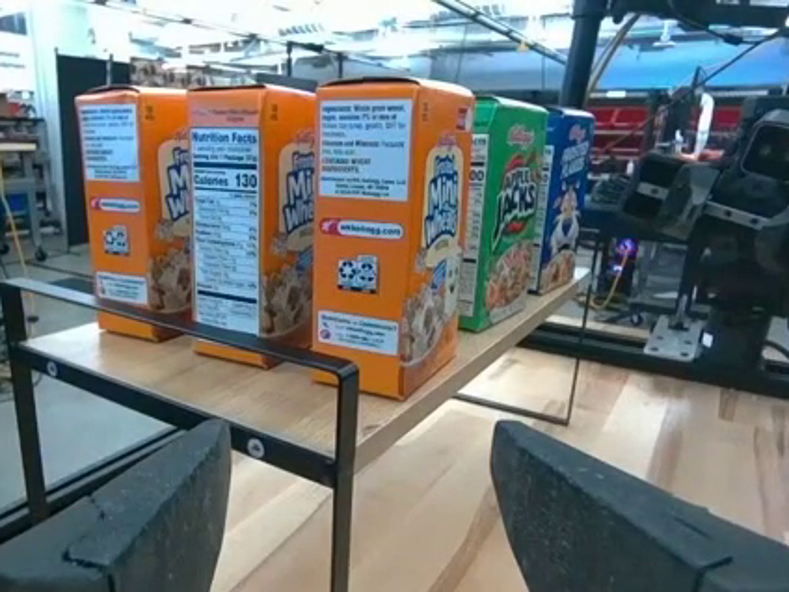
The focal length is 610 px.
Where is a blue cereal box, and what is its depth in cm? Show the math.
Position in the image: (570, 121)
Edge pixels: (551, 289), (572, 109)
Size in pixels = √((572 - 551)² + (289 - 109)²) = 181 px
Actual size ≈ 12.1 cm
Depth = focal length · actual size / size in pixels = 610 · 12.1 / 181 = 40.8 cm
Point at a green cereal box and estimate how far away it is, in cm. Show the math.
Position in the image: (508, 120)
Edge pixels: (492, 322), (512, 102)
Size in pixels = √((512 - 492)² + (322 - 102)²) = 221 px
Actual size ≈ 12.1 cm
Depth = focal length · actual size / size in pixels = 610 · 12.1 / 221 = 33.4 cm
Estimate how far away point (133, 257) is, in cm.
30.0
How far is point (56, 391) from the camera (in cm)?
269.1
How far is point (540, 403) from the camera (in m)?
0.606
